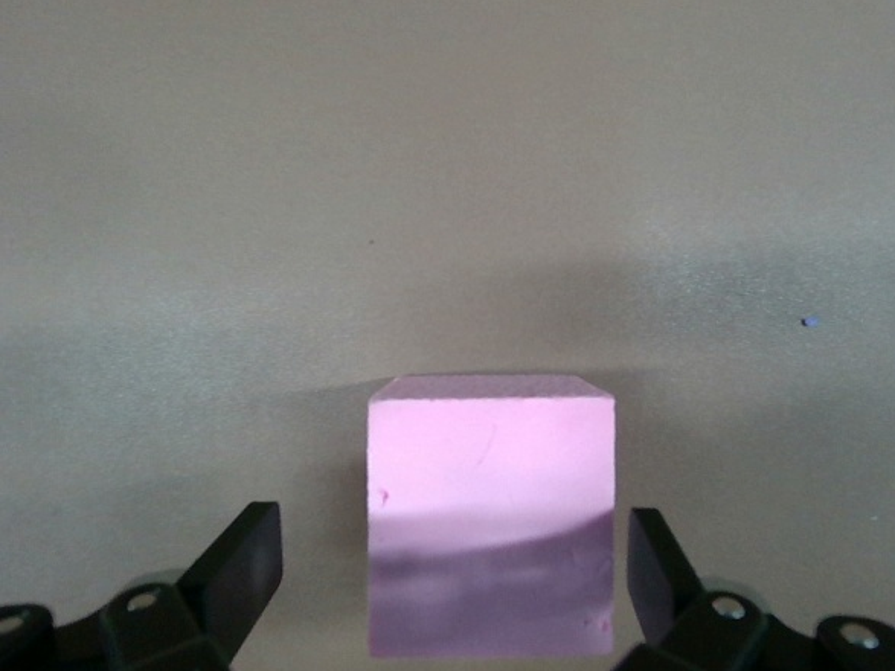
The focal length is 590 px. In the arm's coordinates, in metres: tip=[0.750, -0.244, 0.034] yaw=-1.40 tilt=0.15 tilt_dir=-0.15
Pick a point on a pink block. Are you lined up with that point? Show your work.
Pink block: pixel (491, 514)
Where the gripper would land: (455, 537)
Gap right in the image ≈ 0.009 m
Gap up in the image ≈ 0.012 m
Image right, in the arm's axes = (cos(yaw), sin(yaw)) = (cos(-1.40), sin(-1.40)) = (0.170, -0.985)
Image up, in the arm's axes = (-sin(yaw), cos(yaw)) = (0.985, 0.170)
Move = gap right * image right + gap up * image up = 0.009 * (0.170, -0.985) + 0.012 * (0.985, 0.170) = (0.013, -0.007) m
New position = tip + move = (0.750, -0.244) + (0.013, -0.007) = (0.763, -0.251) m
Length of the move = sqrt(0.013^2 + (-0.007)^2) = 0.015 m
Lined up (within 0.02 m)? 0.015 < 0.02, so yes
